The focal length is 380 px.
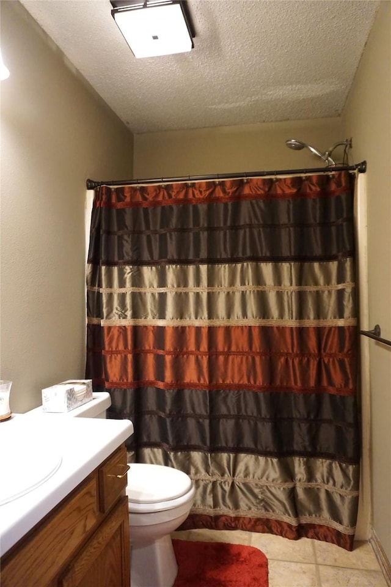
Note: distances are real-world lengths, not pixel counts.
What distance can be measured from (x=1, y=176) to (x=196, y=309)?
110 cm

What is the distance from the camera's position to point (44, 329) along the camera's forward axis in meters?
1.77

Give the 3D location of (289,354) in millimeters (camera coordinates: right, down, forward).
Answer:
(492, 322, 2004)

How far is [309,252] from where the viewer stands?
201cm

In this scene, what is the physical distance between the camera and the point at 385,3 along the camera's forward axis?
5.18 ft

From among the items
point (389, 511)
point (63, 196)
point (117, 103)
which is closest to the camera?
point (389, 511)

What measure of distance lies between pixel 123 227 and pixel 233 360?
96 centimetres

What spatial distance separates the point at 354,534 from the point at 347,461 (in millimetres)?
358

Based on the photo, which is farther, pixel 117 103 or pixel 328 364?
pixel 117 103

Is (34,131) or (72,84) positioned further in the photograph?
(72,84)

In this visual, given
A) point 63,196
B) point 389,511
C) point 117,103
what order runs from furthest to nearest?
1. point 117,103
2. point 63,196
3. point 389,511

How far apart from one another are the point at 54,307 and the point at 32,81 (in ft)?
3.38

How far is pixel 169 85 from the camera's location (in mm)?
2230

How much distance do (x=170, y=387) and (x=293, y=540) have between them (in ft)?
3.24

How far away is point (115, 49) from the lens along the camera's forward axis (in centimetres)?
192

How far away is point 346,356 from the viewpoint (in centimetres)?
193

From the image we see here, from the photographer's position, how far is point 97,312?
2.16 m

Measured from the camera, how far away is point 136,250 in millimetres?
2146

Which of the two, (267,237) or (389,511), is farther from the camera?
(267,237)

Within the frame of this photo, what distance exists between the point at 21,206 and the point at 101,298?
27.0 inches

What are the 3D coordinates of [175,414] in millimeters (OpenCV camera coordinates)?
(-112, 662, 2084)

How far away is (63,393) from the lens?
5.25ft

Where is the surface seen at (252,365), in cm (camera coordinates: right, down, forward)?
(30, 38, 203)
